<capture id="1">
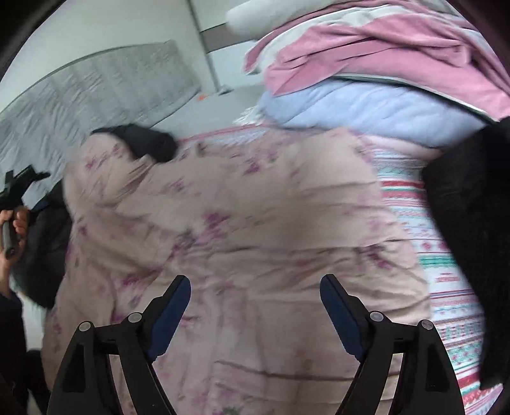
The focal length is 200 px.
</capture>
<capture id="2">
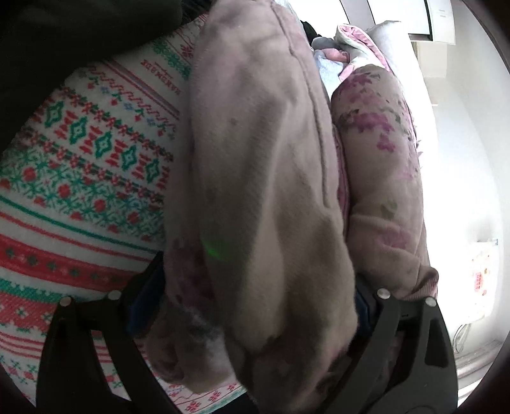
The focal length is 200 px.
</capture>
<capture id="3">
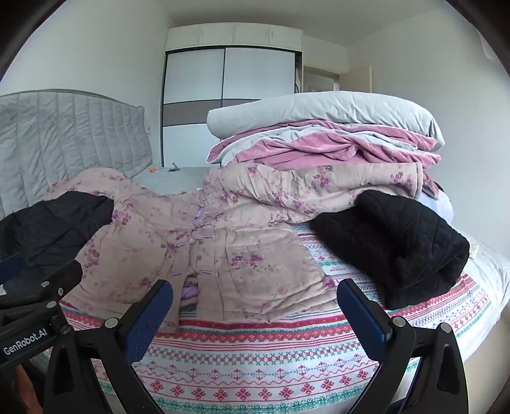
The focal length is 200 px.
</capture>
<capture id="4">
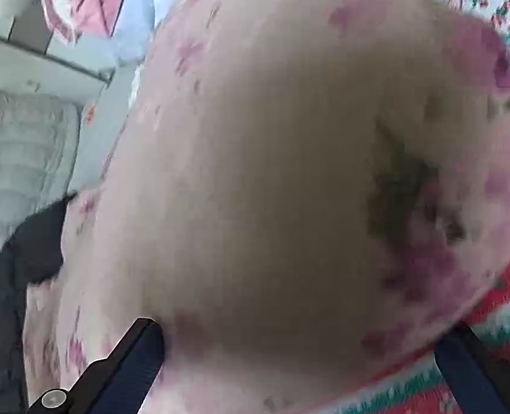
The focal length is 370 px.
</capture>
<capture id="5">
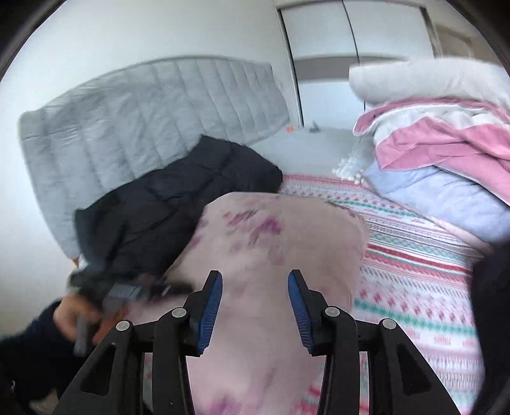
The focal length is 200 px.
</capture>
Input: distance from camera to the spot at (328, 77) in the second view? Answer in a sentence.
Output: From where the picture was taken, the spot at (328, 77) in the second view is about 0.418 metres away.
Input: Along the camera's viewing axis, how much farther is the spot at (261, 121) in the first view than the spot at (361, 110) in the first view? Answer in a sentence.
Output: The depth gap between the spot at (361, 110) in the first view and the farther spot at (261, 121) in the first view is 0.227 metres.
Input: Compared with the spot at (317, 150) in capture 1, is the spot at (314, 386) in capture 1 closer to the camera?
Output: Yes.
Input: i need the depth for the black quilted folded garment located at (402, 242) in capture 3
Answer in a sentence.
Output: The photo places the black quilted folded garment located at (402, 242) in capture 3 at a depth of 0.312 metres.
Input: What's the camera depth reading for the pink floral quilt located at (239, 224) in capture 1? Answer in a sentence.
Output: From the lens, the pink floral quilt located at (239, 224) in capture 1 is about 0.259 metres away.
